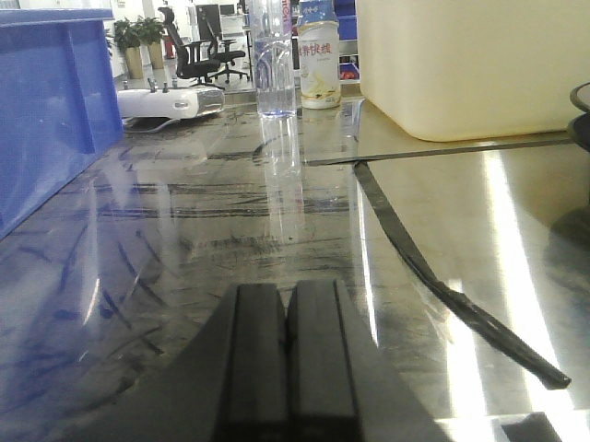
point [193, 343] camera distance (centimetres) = 8.5
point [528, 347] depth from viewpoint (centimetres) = 21.7
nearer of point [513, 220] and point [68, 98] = point [513, 220]
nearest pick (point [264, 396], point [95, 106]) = point [264, 396]
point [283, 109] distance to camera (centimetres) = 69.7
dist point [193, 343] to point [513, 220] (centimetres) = 31.1
